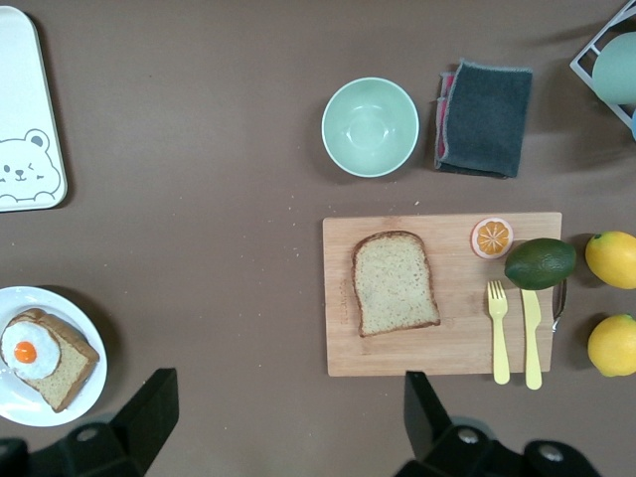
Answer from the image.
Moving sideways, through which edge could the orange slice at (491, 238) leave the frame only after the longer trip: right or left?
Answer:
Left.
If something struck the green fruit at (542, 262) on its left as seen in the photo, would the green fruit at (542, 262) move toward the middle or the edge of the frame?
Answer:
The edge.
